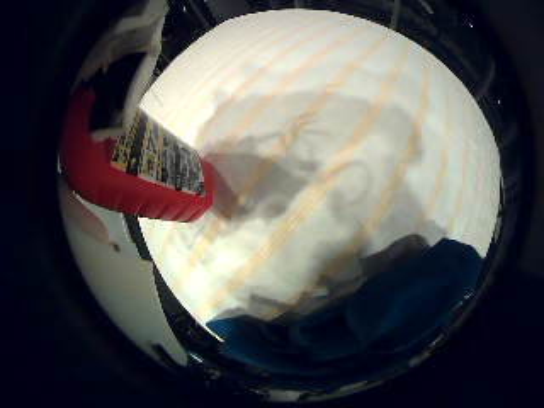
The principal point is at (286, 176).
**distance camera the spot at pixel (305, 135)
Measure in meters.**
0.153m

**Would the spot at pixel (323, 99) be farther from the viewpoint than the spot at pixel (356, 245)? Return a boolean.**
True

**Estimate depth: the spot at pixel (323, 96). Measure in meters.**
0.163m

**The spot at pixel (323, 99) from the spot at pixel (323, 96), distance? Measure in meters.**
0.007m

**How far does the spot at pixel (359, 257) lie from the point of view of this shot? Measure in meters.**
0.108m

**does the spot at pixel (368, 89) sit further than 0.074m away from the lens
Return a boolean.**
True

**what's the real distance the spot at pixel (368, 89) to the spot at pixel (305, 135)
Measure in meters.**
0.129m

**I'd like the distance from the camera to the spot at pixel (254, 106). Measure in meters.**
0.181m

